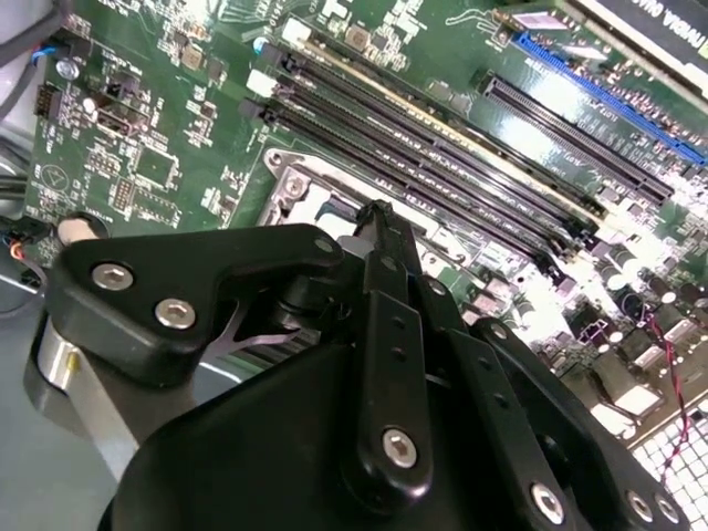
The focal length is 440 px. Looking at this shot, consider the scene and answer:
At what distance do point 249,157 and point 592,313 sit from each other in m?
0.18

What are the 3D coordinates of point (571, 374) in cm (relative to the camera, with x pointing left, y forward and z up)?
(-11.8, 23.4, -6.1)

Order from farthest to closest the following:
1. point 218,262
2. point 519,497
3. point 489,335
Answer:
point 489,335
point 218,262
point 519,497

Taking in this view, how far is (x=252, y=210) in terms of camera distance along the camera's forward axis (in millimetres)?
200

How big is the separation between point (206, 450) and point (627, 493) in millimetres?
77

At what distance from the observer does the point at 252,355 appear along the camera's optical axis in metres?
0.24

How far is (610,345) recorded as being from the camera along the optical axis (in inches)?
8.34

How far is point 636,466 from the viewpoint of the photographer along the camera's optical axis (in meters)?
0.09

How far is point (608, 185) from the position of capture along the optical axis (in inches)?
7.23

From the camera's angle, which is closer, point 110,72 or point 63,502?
point 110,72

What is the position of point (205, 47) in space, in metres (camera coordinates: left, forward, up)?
(0.057, 0.168, 0.083)

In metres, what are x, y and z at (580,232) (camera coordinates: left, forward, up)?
(-0.094, 0.181, 0.012)

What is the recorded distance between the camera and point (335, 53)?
16.0cm

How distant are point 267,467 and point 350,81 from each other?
145 mm

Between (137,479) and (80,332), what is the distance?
0.03 m

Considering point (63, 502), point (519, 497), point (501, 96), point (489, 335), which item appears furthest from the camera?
point (63, 502)

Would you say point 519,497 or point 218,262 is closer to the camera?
point 519,497

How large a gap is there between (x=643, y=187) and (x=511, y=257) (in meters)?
0.06

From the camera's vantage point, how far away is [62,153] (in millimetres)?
192

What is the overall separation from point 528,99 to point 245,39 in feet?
0.36

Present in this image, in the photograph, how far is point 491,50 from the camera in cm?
16.2

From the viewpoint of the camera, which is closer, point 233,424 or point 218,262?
point 233,424

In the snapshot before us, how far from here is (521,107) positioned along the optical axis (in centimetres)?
16.3
